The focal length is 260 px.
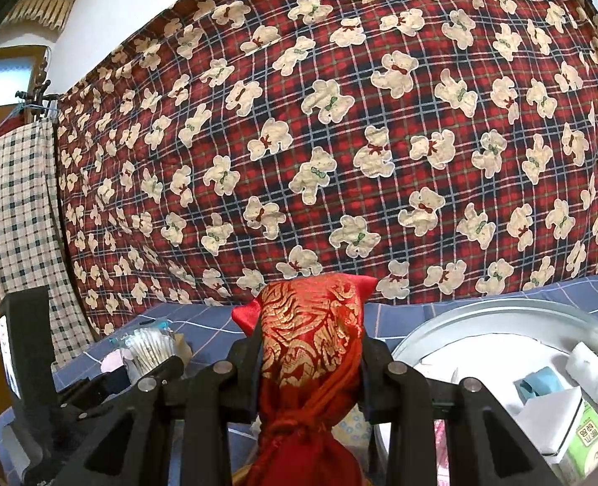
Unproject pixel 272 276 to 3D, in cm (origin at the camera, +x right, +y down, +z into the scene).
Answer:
(-4.6, 5.9, 44.9)

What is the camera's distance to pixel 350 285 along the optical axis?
0.109 meters

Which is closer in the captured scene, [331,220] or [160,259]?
[331,220]

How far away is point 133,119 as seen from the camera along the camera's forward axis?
1.510ft

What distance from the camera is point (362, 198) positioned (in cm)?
36.3

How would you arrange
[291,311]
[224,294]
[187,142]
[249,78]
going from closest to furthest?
[291,311]
[249,78]
[187,142]
[224,294]

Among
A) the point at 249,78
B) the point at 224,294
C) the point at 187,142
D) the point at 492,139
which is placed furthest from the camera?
the point at 224,294

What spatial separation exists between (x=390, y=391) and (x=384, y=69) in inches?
15.08

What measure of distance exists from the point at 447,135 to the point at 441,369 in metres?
0.310

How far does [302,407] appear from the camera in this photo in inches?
2.68

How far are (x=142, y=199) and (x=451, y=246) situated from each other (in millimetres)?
611

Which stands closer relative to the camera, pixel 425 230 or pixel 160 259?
pixel 425 230

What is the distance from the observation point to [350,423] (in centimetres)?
14.6

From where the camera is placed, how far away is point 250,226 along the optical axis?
42.6 centimetres

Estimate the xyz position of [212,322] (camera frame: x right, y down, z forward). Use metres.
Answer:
(-0.167, 0.149, 0.452)

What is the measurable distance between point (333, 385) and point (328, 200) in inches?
12.85

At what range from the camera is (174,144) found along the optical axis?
0.421 m

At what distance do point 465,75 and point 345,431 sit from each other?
0.461 m

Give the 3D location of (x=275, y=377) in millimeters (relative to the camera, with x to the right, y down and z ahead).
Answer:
(-8, 45, 77)

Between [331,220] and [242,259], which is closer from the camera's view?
[331,220]

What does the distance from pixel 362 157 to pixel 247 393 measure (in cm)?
34.0

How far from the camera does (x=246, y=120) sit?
0.371 m

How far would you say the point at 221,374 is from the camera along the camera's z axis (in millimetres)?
72
